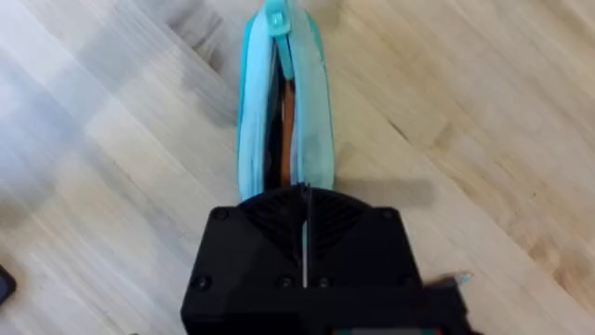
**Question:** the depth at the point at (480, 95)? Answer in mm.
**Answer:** roughly 357 mm

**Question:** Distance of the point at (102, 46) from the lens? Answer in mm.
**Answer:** roughly 350 mm

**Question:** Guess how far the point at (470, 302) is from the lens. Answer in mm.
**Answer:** roughly 342 mm

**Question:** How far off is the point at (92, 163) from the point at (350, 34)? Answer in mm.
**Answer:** roughly 295 mm

